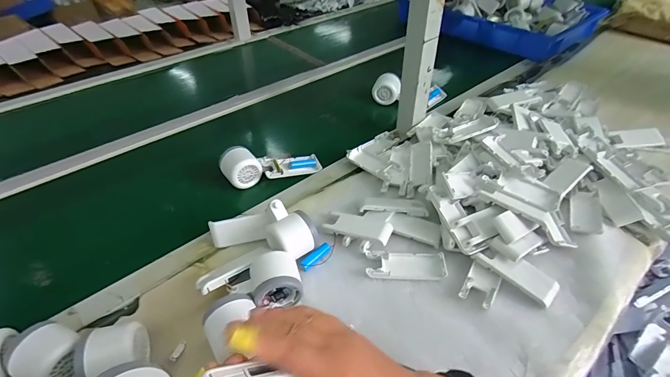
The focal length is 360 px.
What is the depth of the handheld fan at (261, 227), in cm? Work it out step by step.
Opposite edges: (208, 222), (317, 238)
Real span ≈ 15.6 cm
Span in pixels = √((317 - 208)² + (238 - 222)²) = 110 px
Distance from the camera = focal length · real span / span in pixels = 360 · 15.6 / 110 = 51.1 cm
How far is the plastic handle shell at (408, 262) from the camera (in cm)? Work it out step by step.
Opposite edges: (359, 250), (445, 263)
Real span ≈ 11.9 cm
Span in pixels = √((445 - 359)² + (263 - 250)²) = 87 px
Distance from the camera = focal length · real span / span in pixels = 360 · 11.9 / 87 = 49.2 cm
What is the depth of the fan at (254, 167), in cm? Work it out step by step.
Opposite edges: (223, 174), (314, 154)
Real span ≈ 16.3 cm
Span in pixels = √((314 - 223)² + (174 - 154)²) = 93 px
Distance from the camera = focal length · real span / span in pixels = 360 · 16.3 / 93 = 63.1 cm
